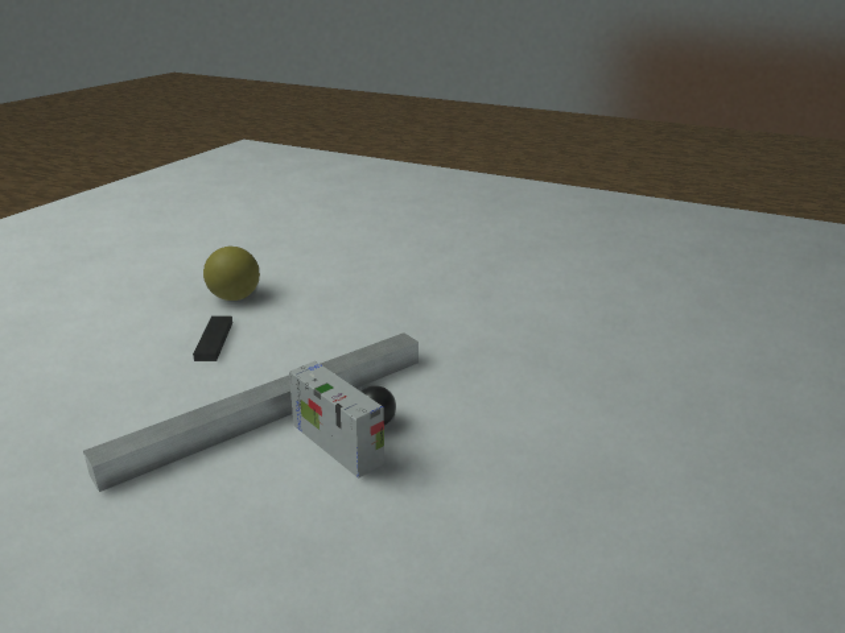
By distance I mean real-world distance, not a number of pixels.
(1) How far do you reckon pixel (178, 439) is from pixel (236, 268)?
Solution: 24.3 centimeters
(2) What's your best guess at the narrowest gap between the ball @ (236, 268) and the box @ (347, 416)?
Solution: 20.9 centimeters
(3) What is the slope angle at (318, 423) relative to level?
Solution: 90°
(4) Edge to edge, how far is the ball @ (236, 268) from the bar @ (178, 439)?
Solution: 17.1 centimeters
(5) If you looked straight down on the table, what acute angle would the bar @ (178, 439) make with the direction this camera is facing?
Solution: 51°
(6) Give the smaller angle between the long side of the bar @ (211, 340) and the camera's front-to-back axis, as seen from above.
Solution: 3°
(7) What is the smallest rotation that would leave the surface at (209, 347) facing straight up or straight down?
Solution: 2°
